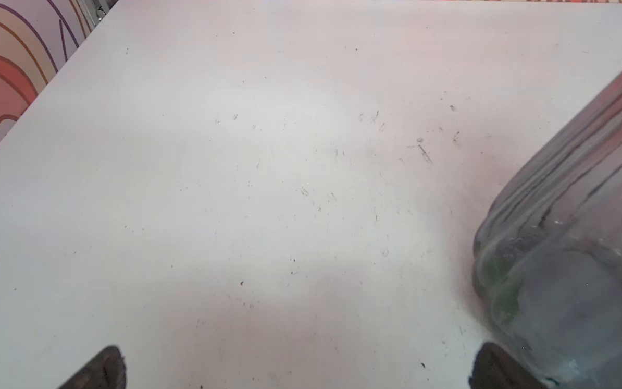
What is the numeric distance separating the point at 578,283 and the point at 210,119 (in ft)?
0.76

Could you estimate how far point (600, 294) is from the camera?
4.67 inches

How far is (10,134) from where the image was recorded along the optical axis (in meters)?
0.25

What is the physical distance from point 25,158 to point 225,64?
0.16 metres

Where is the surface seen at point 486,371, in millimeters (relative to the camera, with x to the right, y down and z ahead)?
(44, 42, 94)

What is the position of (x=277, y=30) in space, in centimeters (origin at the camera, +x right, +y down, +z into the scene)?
(-3.3, -15.2, 33.3)

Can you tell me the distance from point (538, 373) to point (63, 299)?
9.05 inches

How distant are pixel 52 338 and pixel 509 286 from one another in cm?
21.5

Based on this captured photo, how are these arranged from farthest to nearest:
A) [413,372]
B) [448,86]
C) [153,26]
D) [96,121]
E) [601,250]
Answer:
1. [153,26]
2. [448,86]
3. [96,121]
4. [413,372]
5. [601,250]

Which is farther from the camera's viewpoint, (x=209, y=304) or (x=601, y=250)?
(x=209, y=304)

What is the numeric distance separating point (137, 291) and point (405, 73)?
0.810 ft

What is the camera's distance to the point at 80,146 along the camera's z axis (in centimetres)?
24.5

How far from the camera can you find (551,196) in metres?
0.13

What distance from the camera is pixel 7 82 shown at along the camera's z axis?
1.027ft

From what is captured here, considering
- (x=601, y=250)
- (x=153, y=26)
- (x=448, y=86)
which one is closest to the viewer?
(x=601, y=250)

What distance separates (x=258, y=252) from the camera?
0.20m

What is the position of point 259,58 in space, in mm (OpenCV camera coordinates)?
(-47, -115, 306)

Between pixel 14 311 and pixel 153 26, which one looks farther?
pixel 153 26

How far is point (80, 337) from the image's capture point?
17.2cm

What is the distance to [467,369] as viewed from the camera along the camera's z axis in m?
0.17

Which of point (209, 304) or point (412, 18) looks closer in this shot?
point (209, 304)

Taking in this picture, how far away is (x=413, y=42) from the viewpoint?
0.32m

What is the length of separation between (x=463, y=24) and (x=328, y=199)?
23.7 centimetres
